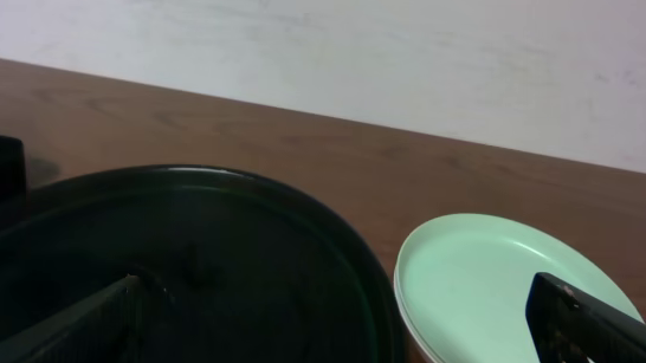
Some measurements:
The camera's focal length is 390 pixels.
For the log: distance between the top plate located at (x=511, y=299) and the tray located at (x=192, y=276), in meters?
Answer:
0.261 m
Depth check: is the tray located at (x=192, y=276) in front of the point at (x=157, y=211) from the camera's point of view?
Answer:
yes
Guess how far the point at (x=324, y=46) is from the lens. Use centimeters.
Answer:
54.9 cm
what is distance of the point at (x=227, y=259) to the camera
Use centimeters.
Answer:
33.0 cm
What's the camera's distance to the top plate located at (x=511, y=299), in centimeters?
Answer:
31.5 cm
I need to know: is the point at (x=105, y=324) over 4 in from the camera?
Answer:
no
